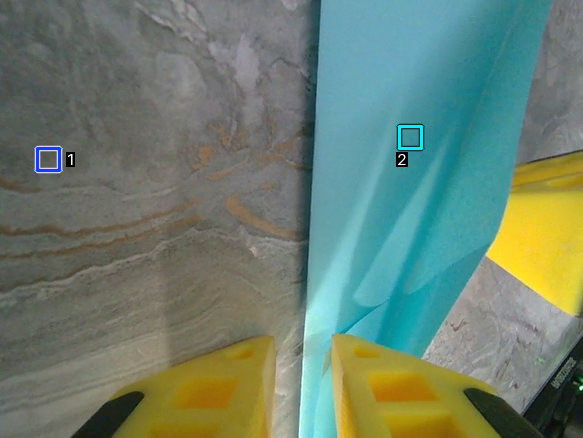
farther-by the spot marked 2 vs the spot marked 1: 1.9 inches.
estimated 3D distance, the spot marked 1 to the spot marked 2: 3.5 inches.
